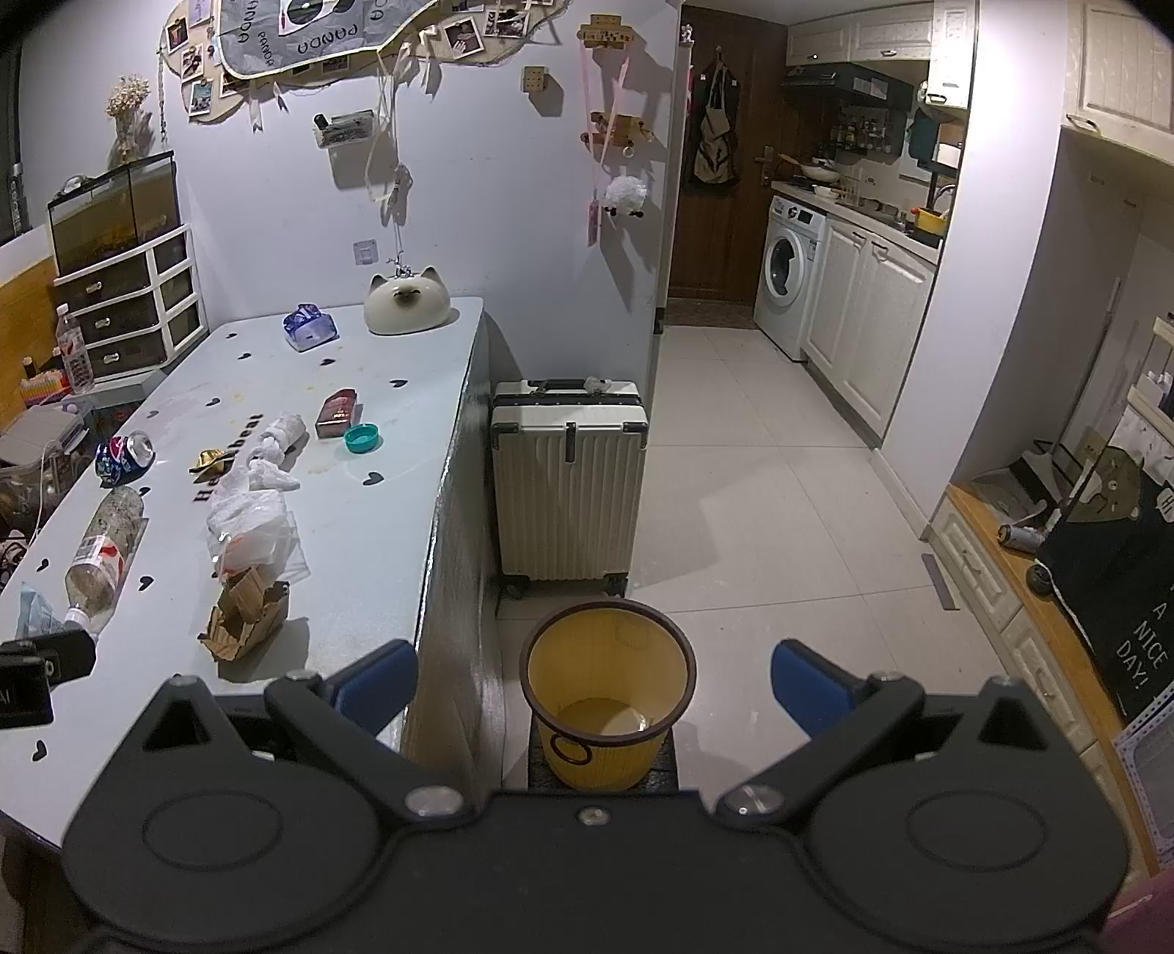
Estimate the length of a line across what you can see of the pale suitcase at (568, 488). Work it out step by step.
Real size ≈ 52.0 cm
Edge pixels: (568, 579), (570, 379)
Apparent size = √((570 - 568)² + (579 - 379)²) = 200 px
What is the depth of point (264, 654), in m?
0.436
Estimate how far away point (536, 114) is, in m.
0.900
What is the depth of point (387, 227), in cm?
102.3
